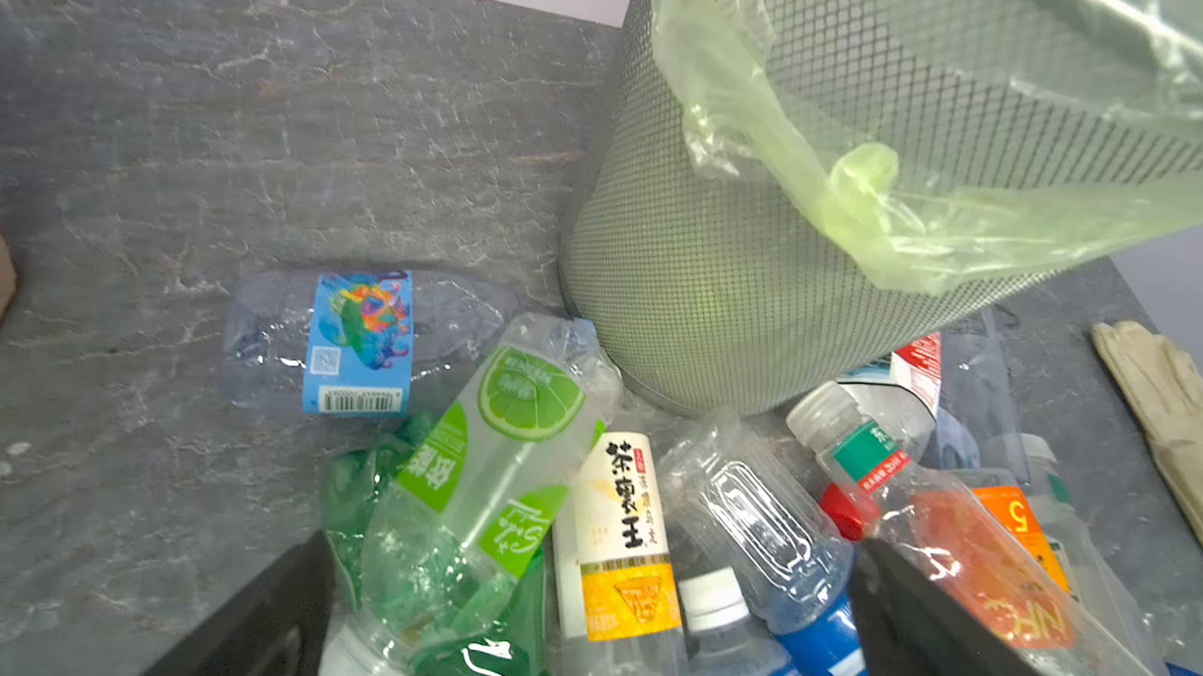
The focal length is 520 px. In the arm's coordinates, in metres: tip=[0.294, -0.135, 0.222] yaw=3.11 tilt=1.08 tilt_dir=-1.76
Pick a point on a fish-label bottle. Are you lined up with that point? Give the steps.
Fish-label bottle: at (359, 345)
Going straight down, the gripper lands at: (467, 624)
Error right in the picture ≈ -0.063 m
Error up in the picture ≈ 0.108 m
Picture right, in the arm's axes = (cos(yaw), sin(yaw)) = (cos(3.11), sin(3.11)) = (-1.000, 0.032)
Picture up, in the arm's axes = (-sin(yaw), cos(yaw)) = (-0.032, -1.000)
Move = error right × picture right + error up × picture up = -0.063 × (-1.000, 0.032) + 0.108 × (-0.032, -1.000) = (0.060, -0.110) m
Goal = tip + move = (0.294, -0.135) + (0.060, -0.110) = (0.354, -0.245) m
Distance to move = √(0.060² + (-0.110)²) = 0.125 m
Lined up (within 0.02 m)? 0.125 ≥ 0.02, so no
